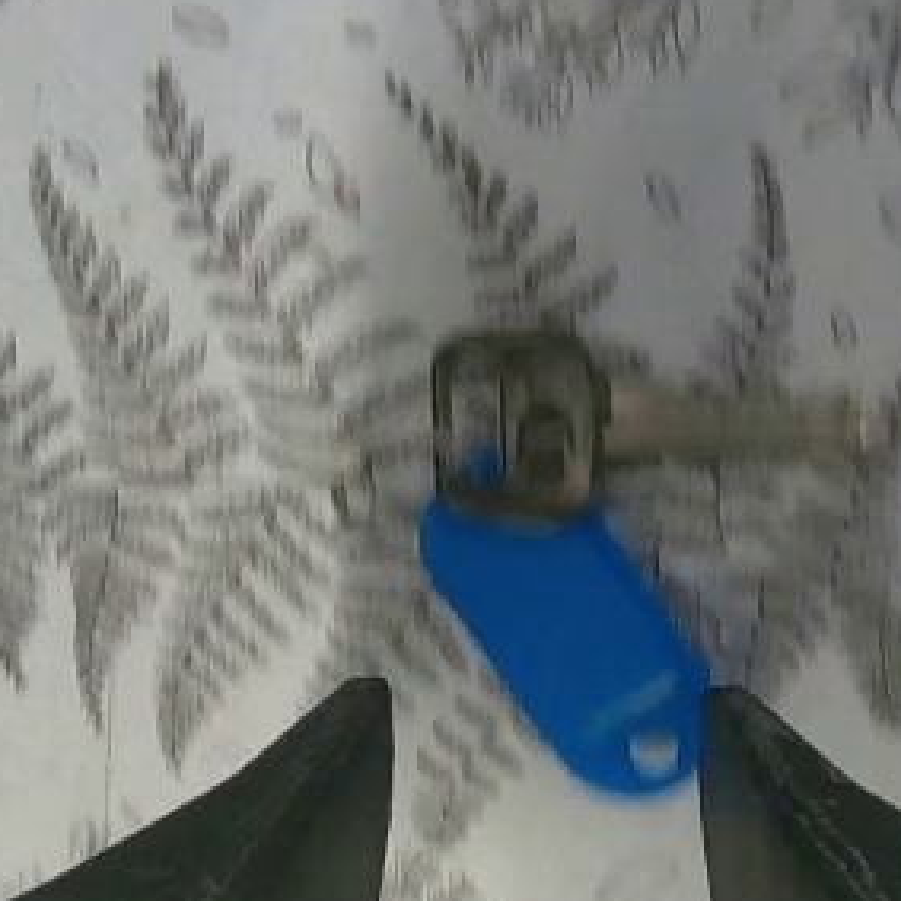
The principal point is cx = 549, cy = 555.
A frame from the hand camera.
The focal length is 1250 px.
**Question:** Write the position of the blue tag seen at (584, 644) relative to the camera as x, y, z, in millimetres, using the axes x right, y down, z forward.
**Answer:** (4, 11, 153)

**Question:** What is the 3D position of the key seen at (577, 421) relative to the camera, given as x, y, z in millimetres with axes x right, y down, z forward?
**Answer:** (3, -16, 148)

